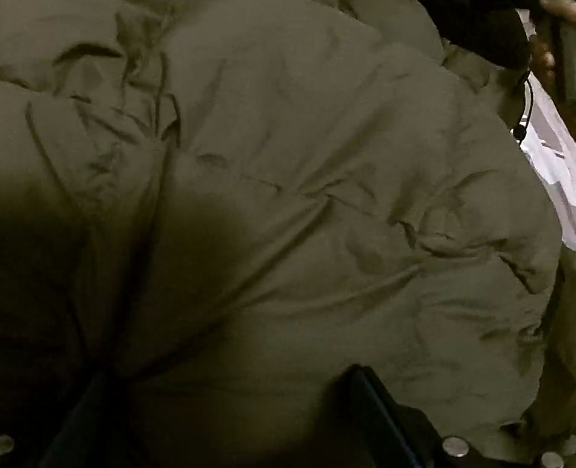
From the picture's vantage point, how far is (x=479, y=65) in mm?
256

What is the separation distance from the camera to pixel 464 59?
252mm

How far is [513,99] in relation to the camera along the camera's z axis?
0.280 m

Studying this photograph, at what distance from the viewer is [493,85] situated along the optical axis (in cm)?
26.3
